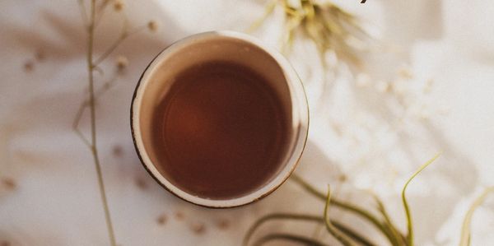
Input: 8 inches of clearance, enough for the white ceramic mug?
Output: Yes
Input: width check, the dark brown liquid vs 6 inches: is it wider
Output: No
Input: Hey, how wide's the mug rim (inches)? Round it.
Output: 3 inches
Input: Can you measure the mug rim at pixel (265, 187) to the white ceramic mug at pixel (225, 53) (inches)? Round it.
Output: 3 inches
